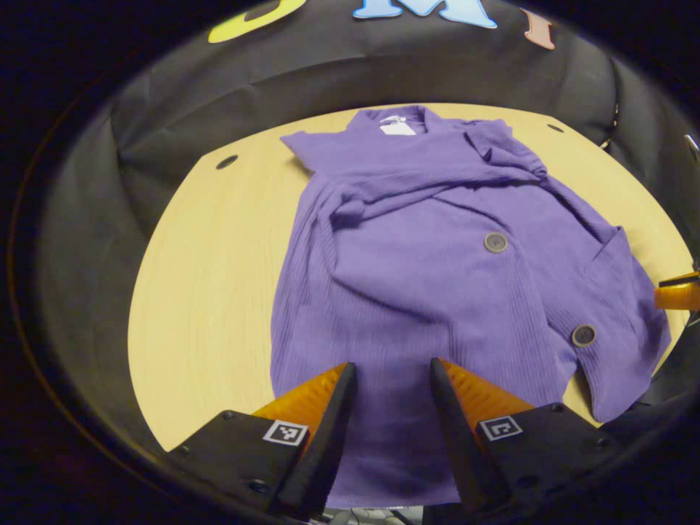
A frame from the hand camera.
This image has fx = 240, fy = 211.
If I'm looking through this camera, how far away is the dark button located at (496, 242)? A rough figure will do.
7 inches
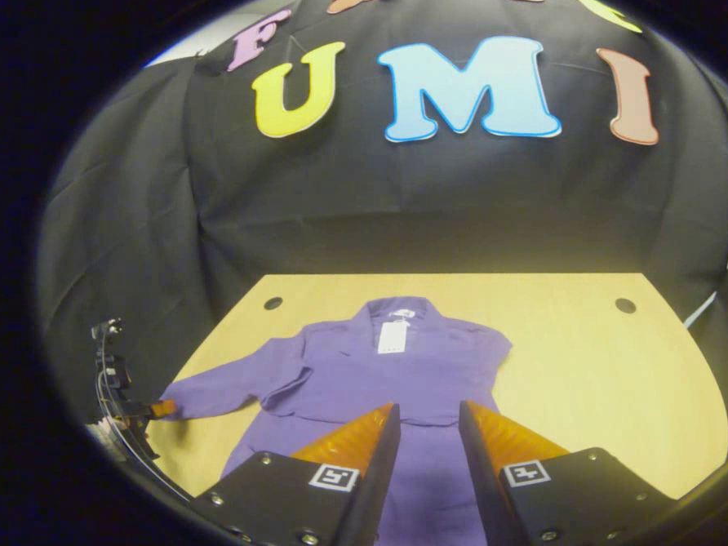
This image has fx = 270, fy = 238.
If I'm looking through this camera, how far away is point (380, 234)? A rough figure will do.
26 inches
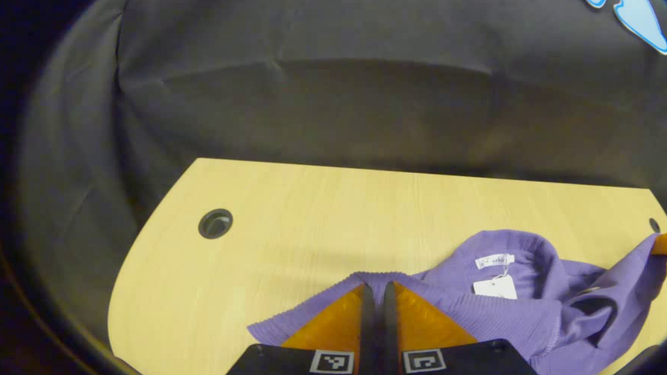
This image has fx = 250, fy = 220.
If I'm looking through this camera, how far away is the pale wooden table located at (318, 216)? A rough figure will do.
13 inches
